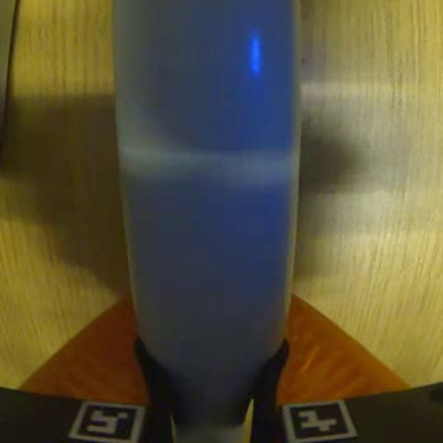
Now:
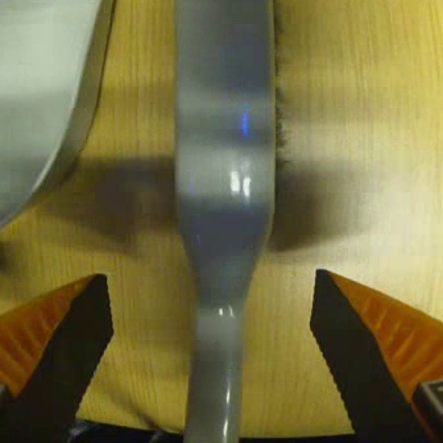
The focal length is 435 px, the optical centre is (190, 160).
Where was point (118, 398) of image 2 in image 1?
hidden
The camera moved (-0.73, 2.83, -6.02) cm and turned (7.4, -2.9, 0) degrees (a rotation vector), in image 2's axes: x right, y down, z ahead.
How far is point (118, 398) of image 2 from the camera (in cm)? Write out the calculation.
Same point in image 1: hidden, so can't triangulate
Depth ~ 19.9 cm
